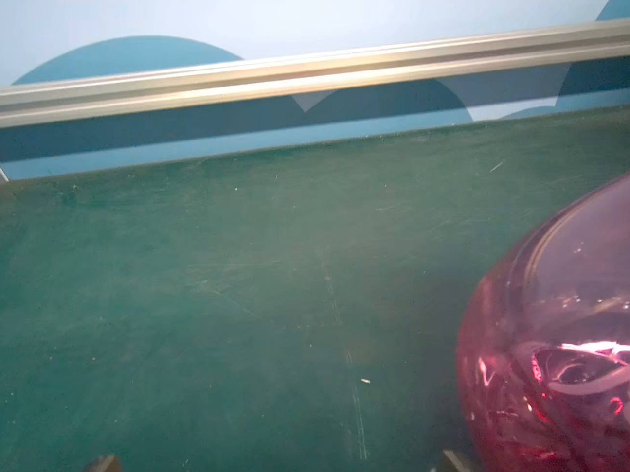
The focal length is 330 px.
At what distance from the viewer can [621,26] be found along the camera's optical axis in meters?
0.424

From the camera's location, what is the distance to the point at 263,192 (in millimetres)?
326

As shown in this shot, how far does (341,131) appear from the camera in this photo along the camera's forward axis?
0.442m

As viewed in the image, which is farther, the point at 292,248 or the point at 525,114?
the point at 525,114

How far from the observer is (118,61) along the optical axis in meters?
0.359

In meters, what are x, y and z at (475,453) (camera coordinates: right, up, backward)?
(0.074, -0.095, -0.151)

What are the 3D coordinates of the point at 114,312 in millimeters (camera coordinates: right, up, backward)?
(-140, -50, -209)

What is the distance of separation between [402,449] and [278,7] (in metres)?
0.398

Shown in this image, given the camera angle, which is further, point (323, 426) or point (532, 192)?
point (532, 192)

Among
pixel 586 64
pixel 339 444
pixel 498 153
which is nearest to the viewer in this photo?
pixel 339 444

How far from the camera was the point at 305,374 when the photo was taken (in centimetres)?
17.9

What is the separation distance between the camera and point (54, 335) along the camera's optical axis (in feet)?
0.637

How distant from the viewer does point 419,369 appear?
0.605 feet

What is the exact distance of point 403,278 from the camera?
0.240 meters

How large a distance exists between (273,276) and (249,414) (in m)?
0.098

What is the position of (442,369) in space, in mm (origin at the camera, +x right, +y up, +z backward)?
(70, -71, -185)

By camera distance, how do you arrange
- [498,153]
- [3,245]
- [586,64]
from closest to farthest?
[3,245] < [498,153] < [586,64]

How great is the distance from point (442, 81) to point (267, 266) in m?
0.329

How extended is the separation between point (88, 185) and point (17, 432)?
258 millimetres

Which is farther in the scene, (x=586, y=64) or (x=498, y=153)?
(x=586, y=64)

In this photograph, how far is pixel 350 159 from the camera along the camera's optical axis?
0.376 m

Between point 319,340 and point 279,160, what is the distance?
230mm

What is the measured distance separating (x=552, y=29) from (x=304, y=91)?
0.280 meters
